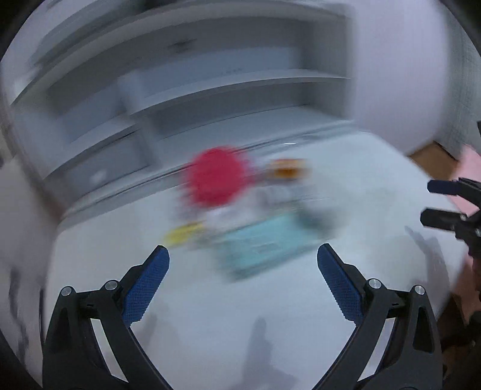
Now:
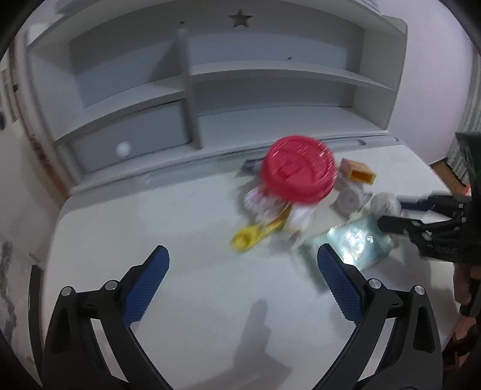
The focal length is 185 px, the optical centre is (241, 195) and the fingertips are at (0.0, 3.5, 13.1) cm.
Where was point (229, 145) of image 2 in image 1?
[181, 162]
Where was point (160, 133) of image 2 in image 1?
[126, 160]
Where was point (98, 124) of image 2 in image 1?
[79, 157]
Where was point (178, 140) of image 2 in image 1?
[140, 164]
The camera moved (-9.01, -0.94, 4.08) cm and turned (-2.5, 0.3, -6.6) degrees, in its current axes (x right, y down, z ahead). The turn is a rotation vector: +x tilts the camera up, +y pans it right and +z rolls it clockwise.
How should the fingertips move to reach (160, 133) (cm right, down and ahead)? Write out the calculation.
In image 1: (126, 160)
Lens distortion: too large to triangulate
Estimated depth ~ 26.5 cm
Right of the camera ~ -12.9 cm
Down from the camera ~ -9.9 cm
From the fingertips = (right, down, depth) - fingertips = (-12.9, -9.9, 26.5) - (0.0, 3.5, 13.1) = (-12.9, -13.4, 13.4) cm
Between the fingers? no
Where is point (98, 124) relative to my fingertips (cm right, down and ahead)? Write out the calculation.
In image 1: (79, 157)
Lens distortion: too large to triangulate
Estimated depth ~ 20.3 cm
Right of the camera ~ -21.7 cm
Down from the camera ~ -10.9 cm
From the fingertips = (right, down, depth) - fingertips = (-21.7, -10.9, 20.3) - (0.0, 3.5, 13.1) = (-21.7, -14.4, 7.2) cm
Between the fingers? no
